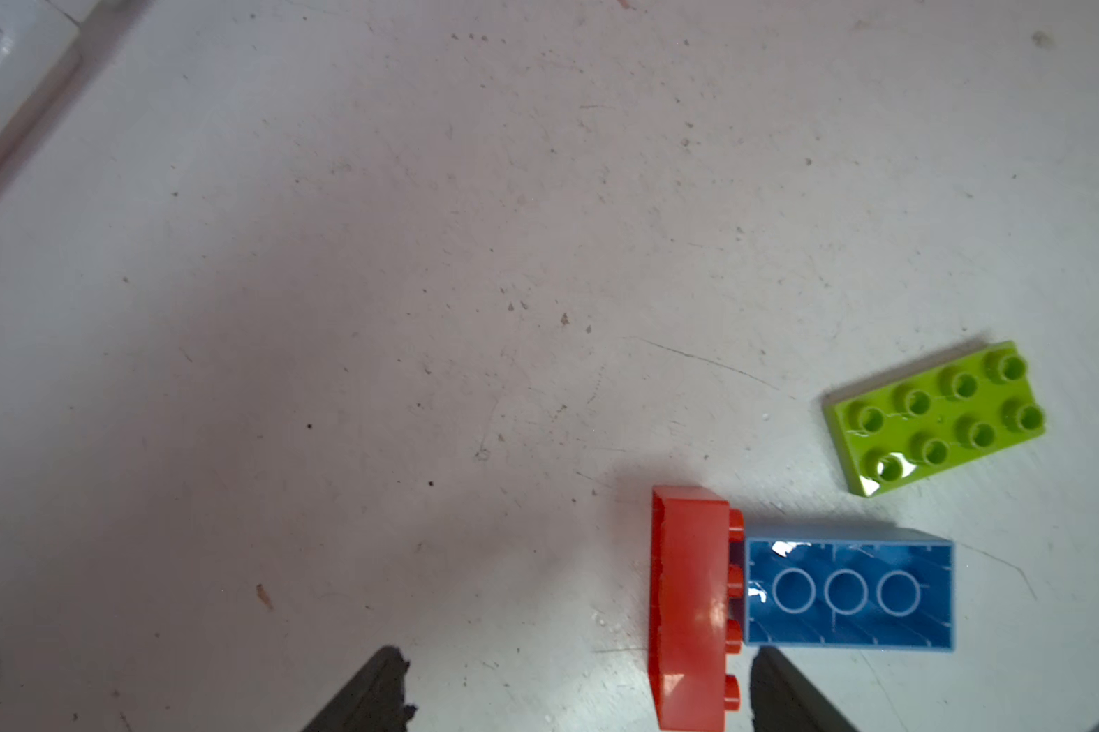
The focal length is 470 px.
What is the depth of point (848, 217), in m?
0.169
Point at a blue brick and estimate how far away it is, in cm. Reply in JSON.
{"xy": [849, 594], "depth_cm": 14.8}
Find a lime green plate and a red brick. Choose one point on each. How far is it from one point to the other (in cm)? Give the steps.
Lime green plate: at (936, 417), depth ≈ 15.7 cm
Red brick: at (690, 609), depth ≈ 13.8 cm
Difference across the image ≈ 10.1 cm
Depth difference = 15.7 − 13.8 = 1.9 cm
Straight-line distance = √(difference across the image² + depth difference²) = √(10.1² + 1.9²) = 10.3 cm
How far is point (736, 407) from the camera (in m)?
0.169
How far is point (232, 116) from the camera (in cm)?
18.0
